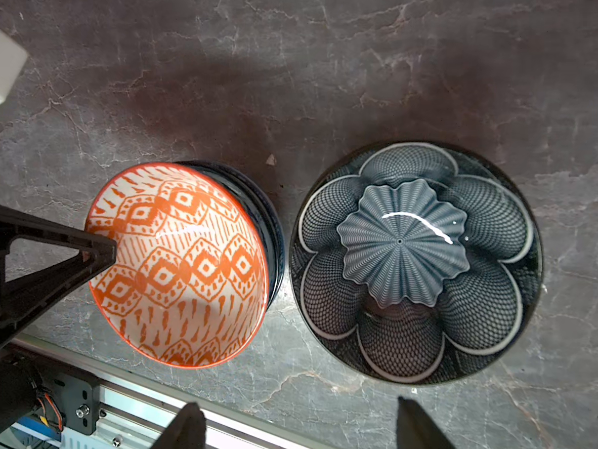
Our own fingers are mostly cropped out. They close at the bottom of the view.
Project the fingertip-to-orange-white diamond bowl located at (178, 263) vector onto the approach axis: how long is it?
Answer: 0.147 meters
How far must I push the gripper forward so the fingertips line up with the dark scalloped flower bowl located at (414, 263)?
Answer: 0.112 meters
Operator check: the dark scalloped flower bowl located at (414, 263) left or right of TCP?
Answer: Right
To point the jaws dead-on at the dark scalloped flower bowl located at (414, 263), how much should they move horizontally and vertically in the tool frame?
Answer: Right: 0.070 meters, then down: 0.021 meters
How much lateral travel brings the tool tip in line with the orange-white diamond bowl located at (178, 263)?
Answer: Left: 0.086 meters
